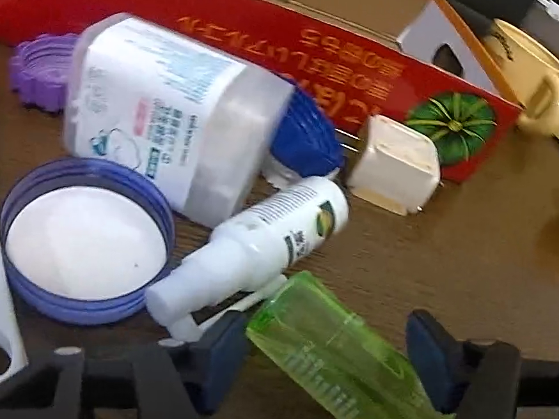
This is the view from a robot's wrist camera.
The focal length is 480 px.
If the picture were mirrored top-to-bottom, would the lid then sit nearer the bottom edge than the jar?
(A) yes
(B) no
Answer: B
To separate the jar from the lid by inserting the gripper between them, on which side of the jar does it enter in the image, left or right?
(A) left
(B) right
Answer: A
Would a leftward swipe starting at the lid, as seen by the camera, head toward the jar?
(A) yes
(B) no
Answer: B
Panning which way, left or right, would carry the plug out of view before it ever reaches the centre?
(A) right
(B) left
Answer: B
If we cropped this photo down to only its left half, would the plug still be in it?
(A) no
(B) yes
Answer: A
